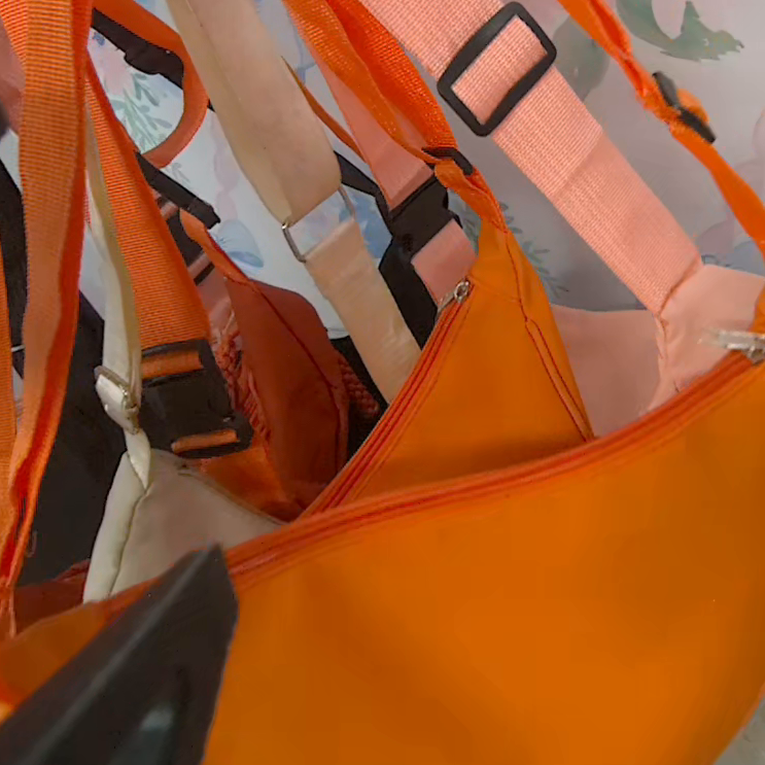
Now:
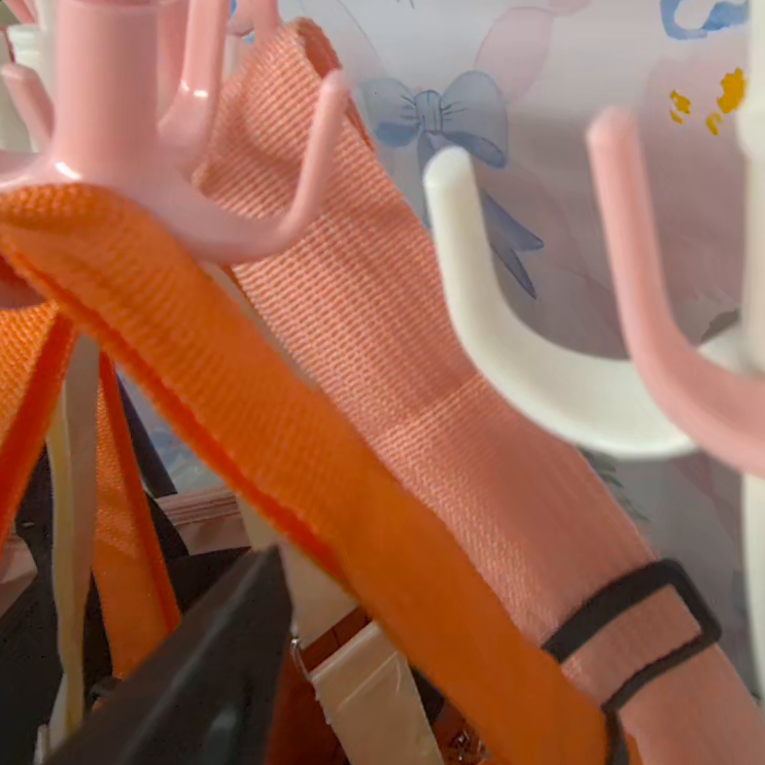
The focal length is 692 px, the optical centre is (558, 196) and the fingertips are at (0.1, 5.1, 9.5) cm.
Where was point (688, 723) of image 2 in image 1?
[547, 130]
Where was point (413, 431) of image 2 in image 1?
out of view
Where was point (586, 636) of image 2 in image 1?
[462, 72]
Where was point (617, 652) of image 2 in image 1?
[485, 83]
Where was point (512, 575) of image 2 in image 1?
[410, 31]
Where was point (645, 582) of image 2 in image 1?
[498, 21]
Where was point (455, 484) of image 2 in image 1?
out of view
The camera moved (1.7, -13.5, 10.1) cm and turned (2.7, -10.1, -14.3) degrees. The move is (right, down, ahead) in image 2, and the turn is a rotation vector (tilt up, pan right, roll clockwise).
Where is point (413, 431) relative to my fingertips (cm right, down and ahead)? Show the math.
Match in image 1: out of view, so can't triangulate
Depth ≈ 15.2 cm
Right of the camera ≈ -3.2 cm
Down from the camera ≈ 4.8 cm
Offset = (right, down, depth) - fingertips = (-3.2, 4.8, 15.2) - (0.1, 5.1, 9.5) = (-3.3, -0.3, 5.7) cm
If I closed now, would that point be between the fingertips? no
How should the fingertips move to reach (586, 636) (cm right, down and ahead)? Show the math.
Match in image 1: (462, 72)
Lens distortion: small
Corrected for the turn = (462, 72) rotated by (-2.7, 10.1, 14.3) degrees = (613, 101)
Shift in y = 101 - 636 = -535 px
Pixels from centre = 101 - 196 = -95 px
Depth = (focal length × move down - pixels from centre × move ahead) / shift = (692 × (-13.5) - (-95) × 10.1) / (-535) = (-9342 - (-959.5)) / (-535) = -8382.5 / (-535) = 15.7 cm
Right of the camera ≈ 0.6 cm
Down from the camera ≈ 9.3 cm
Offset = (right, down, depth) - fingertips = (0.6, 9.3, 15.7) - (0.1, 5.1, 9.5) = (0.5, 4.2, 6.2) cm
If I closed now, would that point be between the fingertips? no
